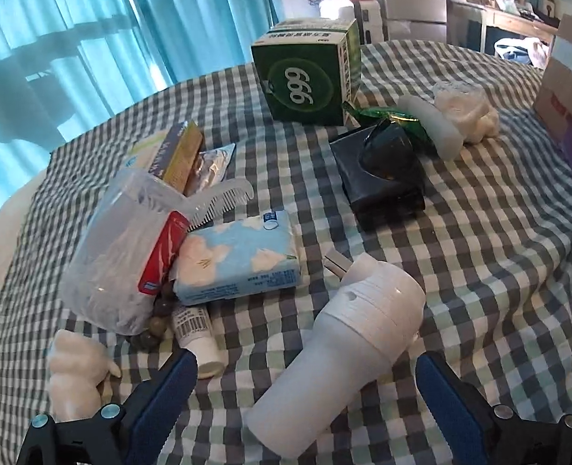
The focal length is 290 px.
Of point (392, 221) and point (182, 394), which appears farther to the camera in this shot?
point (392, 221)

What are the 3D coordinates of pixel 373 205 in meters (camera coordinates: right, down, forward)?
(0.051, -0.017, 0.164)

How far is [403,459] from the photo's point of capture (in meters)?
0.093

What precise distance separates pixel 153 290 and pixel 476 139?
0.266 m

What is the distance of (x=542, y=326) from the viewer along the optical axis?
0.108 metres

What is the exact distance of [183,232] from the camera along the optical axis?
16.8 centimetres

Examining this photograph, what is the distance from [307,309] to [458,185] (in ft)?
0.466

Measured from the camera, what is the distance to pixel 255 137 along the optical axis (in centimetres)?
26.6

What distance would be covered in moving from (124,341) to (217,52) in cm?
204.8

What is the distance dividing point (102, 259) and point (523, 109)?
0.438 m

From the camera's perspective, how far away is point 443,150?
167 millimetres

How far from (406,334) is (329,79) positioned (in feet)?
0.666

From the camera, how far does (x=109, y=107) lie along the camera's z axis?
3.504ft

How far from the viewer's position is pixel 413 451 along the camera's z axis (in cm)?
9.4

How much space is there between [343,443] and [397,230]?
127mm

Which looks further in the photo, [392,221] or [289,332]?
[392,221]

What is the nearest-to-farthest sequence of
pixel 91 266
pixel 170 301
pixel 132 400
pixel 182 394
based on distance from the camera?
pixel 132 400 → pixel 182 394 → pixel 91 266 → pixel 170 301

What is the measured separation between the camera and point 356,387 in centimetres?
10.5

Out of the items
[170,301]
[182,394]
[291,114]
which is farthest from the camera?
[291,114]

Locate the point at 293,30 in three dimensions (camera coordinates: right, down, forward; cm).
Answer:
(0.3, -18.3, 20.9)

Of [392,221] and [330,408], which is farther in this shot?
[392,221]

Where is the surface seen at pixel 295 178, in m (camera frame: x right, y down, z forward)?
(0.007, -0.043, 0.222)

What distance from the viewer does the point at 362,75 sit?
308mm
